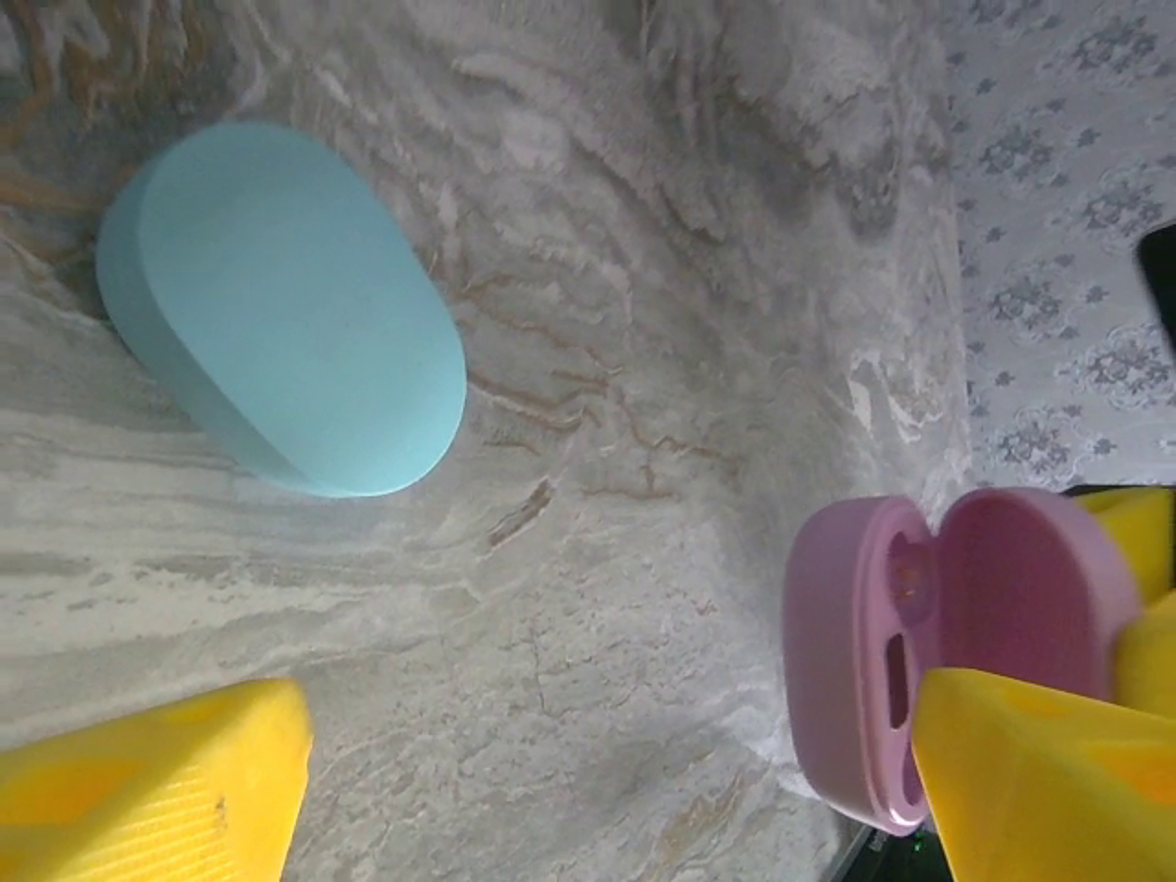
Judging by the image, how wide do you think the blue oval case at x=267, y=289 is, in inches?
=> 2.3 in.
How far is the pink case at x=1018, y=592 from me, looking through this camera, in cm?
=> 11.7 cm.
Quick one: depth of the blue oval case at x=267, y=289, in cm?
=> 9.9 cm.
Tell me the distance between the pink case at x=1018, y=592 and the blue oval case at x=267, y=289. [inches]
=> 4.9 in.
